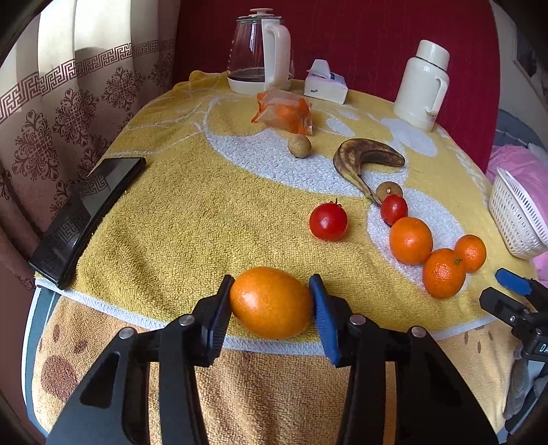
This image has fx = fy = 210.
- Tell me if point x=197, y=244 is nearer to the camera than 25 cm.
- yes
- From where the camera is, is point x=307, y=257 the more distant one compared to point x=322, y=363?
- yes
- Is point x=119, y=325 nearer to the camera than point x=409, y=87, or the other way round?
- point x=119, y=325
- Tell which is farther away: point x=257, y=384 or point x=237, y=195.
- point x=237, y=195
